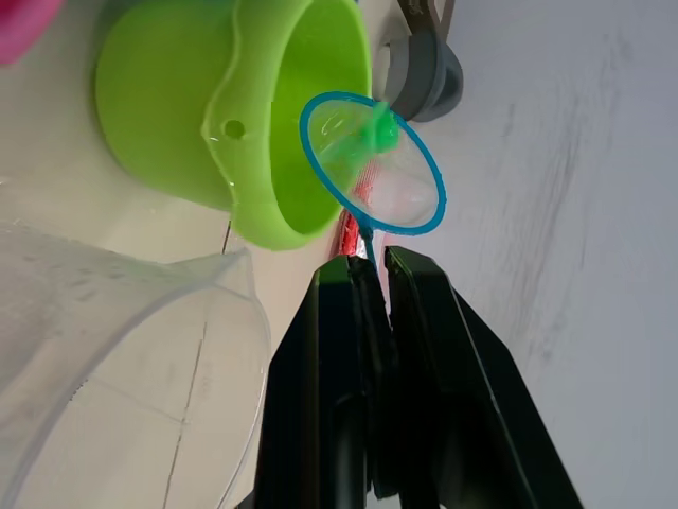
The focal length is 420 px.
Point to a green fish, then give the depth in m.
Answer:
[378, 129], 0.173 m

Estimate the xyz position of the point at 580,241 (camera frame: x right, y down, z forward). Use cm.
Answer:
(34.8, -1.3, 59.2)

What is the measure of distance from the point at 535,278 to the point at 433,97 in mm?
324

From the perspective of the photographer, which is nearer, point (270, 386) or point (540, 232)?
point (270, 386)

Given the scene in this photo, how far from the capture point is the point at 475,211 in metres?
0.658

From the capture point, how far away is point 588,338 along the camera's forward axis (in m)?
0.583

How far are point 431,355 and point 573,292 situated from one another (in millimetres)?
626

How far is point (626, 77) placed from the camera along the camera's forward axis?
585 millimetres

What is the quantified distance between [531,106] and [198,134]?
0.634m

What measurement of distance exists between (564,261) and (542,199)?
0.319 ft

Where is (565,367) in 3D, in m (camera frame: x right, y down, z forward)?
(0.327, 0.169, 0.592)

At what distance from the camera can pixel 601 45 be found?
60.4 cm

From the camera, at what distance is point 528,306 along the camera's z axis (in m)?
0.620

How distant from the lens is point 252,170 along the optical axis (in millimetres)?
154

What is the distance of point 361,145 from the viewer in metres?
0.172

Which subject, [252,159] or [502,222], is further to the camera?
[502,222]

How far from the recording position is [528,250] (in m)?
0.628

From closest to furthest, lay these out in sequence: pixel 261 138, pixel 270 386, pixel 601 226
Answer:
pixel 270 386 < pixel 261 138 < pixel 601 226
